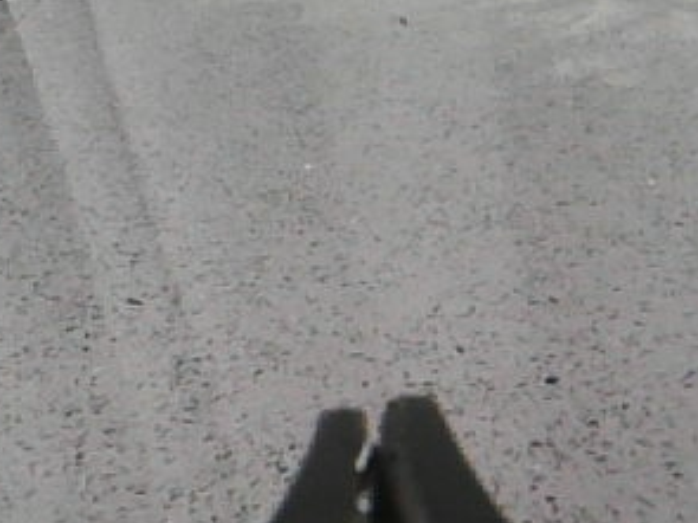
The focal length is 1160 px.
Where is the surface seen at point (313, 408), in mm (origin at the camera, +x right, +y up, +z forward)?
(-9, -35, 285)

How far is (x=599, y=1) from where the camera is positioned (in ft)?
1.790

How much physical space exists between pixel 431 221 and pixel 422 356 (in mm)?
76

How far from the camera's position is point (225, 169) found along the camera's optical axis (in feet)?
1.373

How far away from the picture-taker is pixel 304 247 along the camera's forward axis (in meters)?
0.358

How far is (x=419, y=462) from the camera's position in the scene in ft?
0.327

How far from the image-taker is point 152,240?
1.230ft

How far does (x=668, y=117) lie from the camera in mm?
415

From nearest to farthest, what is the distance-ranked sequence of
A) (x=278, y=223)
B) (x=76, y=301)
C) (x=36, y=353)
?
(x=36, y=353), (x=76, y=301), (x=278, y=223)

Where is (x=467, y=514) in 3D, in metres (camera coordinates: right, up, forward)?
(0.009, -0.019, 0.091)

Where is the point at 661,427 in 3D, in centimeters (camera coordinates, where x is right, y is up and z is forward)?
(7.0, -3.7, 26.3)

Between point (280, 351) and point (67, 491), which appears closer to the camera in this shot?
point (67, 491)

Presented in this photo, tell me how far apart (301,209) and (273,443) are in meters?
0.123

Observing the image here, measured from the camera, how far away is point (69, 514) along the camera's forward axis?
261mm

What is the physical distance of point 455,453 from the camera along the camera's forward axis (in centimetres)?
10.2

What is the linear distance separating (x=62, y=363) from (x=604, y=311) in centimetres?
14.5

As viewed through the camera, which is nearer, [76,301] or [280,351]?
[280,351]

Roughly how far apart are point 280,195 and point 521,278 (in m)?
0.102

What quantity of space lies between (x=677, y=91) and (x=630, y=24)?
86 millimetres

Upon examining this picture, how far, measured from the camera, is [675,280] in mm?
317

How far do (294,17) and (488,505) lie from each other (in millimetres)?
506

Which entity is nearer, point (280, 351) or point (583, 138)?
point (280, 351)

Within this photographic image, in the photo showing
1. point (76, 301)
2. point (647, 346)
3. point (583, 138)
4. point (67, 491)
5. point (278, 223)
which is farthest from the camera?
point (583, 138)
